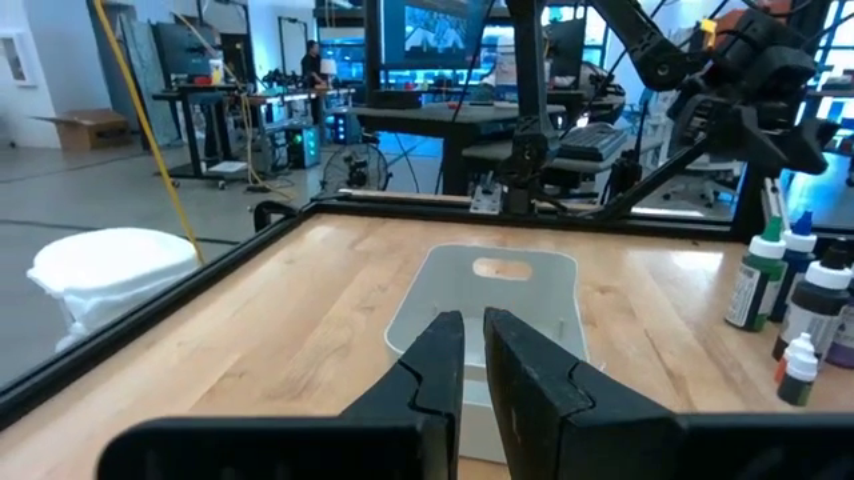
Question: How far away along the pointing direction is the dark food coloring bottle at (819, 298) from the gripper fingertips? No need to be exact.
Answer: 9 inches

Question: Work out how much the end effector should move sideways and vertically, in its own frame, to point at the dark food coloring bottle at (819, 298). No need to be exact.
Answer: right by 12 inches, down by 4 inches

